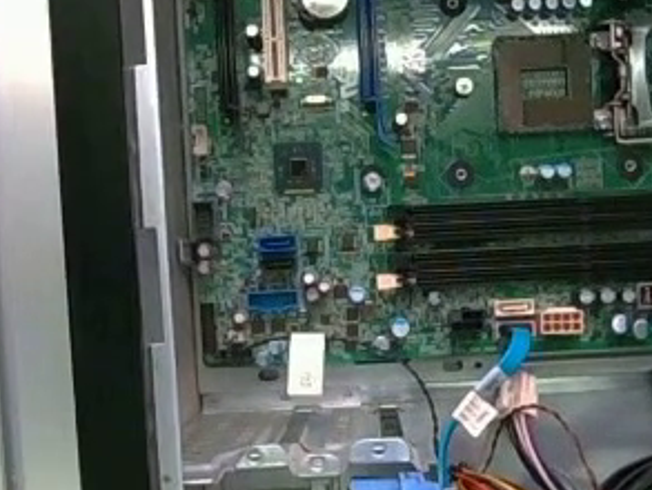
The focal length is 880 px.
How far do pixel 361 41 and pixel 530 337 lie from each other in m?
0.15

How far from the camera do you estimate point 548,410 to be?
36.0cm

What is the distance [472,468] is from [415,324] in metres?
0.07

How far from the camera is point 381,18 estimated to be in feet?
1.31

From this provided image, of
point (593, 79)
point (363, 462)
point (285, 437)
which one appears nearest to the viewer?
point (363, 462)

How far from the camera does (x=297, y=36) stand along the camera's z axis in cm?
39.9

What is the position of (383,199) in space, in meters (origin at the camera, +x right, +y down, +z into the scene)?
(0.026, -0.020, 0.394)

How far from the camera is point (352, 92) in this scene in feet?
1.30

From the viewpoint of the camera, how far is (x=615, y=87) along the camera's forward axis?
0.39 meters

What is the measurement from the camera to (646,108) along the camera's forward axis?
1.253 ft

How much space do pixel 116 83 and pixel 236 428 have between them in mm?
155

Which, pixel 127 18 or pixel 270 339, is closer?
pixel 127 18

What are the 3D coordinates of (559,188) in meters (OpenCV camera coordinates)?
(0.104, -0.025, 0.391)

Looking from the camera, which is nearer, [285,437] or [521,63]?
[285,437]

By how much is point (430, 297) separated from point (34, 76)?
8.33 inches

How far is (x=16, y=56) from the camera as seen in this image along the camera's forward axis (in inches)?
16.72

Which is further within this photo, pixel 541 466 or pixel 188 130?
pixel 188 130

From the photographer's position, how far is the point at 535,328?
382mm

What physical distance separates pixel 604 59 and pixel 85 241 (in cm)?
25.5

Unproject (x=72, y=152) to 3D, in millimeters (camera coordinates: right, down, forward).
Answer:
(-68, -24, 241)

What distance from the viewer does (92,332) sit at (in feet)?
0.79

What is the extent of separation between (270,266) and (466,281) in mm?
86

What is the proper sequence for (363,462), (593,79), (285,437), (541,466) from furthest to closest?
(593,79) > (541,466) > (285,437) > (363,462)
